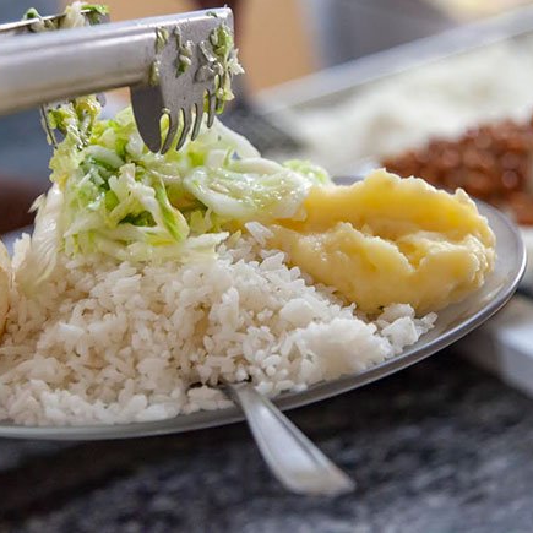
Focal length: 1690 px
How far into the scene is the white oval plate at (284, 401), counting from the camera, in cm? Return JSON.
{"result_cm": 60.3}
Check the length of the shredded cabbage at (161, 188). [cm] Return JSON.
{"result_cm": 10.8}
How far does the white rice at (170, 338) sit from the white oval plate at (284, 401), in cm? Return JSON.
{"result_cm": 5.4}
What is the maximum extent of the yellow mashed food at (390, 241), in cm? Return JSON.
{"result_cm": 8.6}
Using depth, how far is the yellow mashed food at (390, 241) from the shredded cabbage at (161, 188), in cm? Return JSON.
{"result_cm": 9.3}
